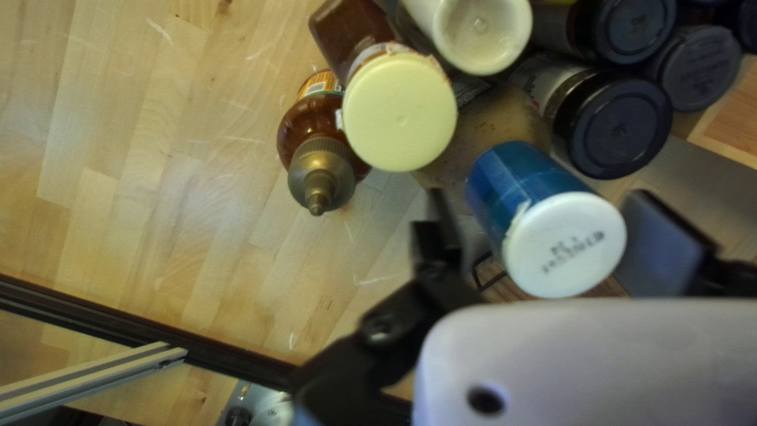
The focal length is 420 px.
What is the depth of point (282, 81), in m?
0.314
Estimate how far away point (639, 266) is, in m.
0.141
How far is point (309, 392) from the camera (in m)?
0.088
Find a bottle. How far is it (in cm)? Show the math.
Pixel: (605, 110)
Edge pixels: (572, 163), (599, 67)
Apparent size = sqrt((599 - 572)^2 + (163 - 67)^2) = 100 px
Actual size: about 5.2 cm
Depth = focal length * actual size / apparent size = 420 * 5.2 / 100 = 21.8 cm
